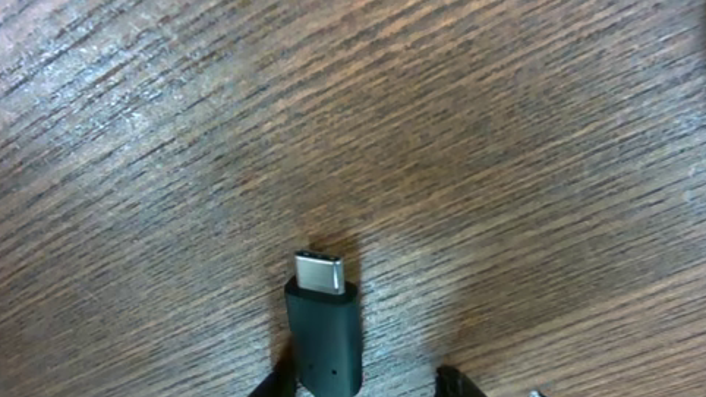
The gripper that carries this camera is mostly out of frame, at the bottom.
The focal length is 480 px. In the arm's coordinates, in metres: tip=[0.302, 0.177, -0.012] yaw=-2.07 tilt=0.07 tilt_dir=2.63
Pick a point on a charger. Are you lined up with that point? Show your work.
Charger: pixel (324, 333)
Going straight down, the gripper lands at: (367, 391)
Offset right in the image ≈ -0.008 m
Offset up in the image ≈ 0.019 m
Image right, in the arm's axes = (cos(yaw), sin(yaw)) = (cos(-2.07), sin(-2.07)) = (-0.479, -0.878)
Image up, in the arm's axes = (-sin(yaw), cos(yaw)) = (0.878, -0.479)
Move = offset right × image right + offset up × image up = -0.008 × (-0.479, -0.878) + 0.019 × (0.878, -0.479) = (0.021, -0.002) m
Goal = tip + move = (0.302, 0.177) + (0.021, -0.002) = (0.323, 0.175) m
Length of the move = √(0.021² + (-0.002)²) = 0.021 m
Lined up (within 0.02 m)? 0.021 ≥ 0.02, so no
